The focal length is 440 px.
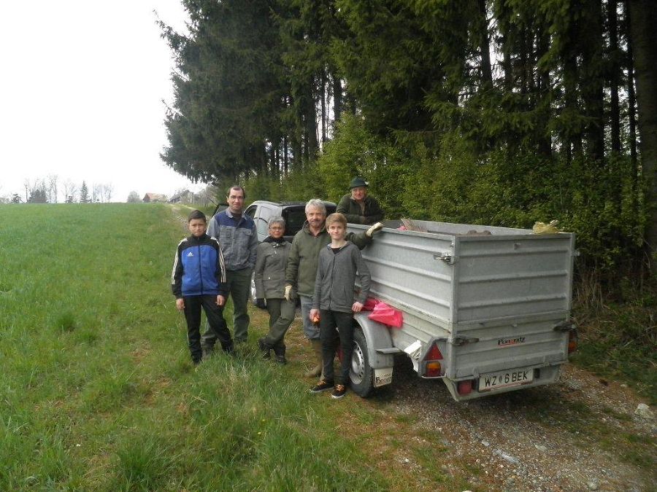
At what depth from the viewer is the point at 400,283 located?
4.03 m

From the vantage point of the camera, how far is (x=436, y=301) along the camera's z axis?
3.47 m

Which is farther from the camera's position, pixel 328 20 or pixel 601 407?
pixel 328 20

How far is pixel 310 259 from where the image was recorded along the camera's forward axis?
4.68 metres

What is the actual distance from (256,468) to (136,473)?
76cm

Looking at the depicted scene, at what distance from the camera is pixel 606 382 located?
4.72 metres

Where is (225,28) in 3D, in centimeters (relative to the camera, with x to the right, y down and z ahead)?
(-404, -854, 1716)

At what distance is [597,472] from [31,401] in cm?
455

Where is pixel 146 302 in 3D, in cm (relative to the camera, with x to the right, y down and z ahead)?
(-307, 95, 739)

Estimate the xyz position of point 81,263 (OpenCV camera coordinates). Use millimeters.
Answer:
(-5721, 406, 10148)

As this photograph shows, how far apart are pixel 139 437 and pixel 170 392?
44.0 inches

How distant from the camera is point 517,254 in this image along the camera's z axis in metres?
3.51

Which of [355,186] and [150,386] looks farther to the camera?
[355,186]

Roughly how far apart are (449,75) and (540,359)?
5390mm

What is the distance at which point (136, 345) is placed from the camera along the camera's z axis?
5.46 m

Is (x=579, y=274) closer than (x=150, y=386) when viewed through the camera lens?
No

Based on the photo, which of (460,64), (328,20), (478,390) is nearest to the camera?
(478,390)

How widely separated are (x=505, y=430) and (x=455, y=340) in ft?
3.54

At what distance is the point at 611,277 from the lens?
230 inches

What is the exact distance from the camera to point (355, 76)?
9617mm

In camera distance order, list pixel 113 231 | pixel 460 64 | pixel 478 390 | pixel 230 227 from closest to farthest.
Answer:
pixel 478 390
pixel 230 227
pixel 460 64
pixel 113 231

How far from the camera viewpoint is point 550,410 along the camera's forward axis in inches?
160

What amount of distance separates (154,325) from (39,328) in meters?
1.38
